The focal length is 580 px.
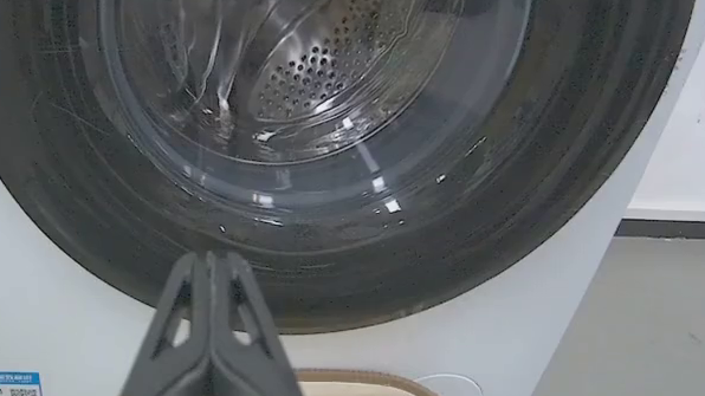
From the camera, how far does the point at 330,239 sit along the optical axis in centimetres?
50.2

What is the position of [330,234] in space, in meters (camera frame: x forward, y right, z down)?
(0.504, -0.019, 0.032)

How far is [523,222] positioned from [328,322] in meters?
0.180

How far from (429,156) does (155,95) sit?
234 mm

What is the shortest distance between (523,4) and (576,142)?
0.361ft

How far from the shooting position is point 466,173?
1.639 feet

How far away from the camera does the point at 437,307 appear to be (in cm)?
58.4

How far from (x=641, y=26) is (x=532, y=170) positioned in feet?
0.394

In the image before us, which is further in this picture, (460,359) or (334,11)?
(460,359)

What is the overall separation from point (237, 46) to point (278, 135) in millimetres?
85

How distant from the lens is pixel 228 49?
0.465 metres

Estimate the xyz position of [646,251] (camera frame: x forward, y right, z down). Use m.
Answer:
(1.275, 0.570, 0.109)

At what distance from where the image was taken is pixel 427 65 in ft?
1.654

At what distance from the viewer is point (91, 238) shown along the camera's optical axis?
1.393 ft

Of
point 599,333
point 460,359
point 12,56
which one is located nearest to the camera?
point 12,56

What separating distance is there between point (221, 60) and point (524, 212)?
0.894 ft

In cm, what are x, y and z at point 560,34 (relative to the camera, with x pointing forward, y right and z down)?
(45.4, 14.3, -11.4)

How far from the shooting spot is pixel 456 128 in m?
0.512

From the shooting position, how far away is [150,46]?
0.433 meters

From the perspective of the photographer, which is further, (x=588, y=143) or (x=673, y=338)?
(x=673, y=338)

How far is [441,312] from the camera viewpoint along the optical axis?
588 millimetres

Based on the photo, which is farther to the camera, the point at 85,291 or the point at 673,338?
the point at 673,338

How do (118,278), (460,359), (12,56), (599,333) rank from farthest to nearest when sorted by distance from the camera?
(599,333), (460,359), (118,278), (12,56)
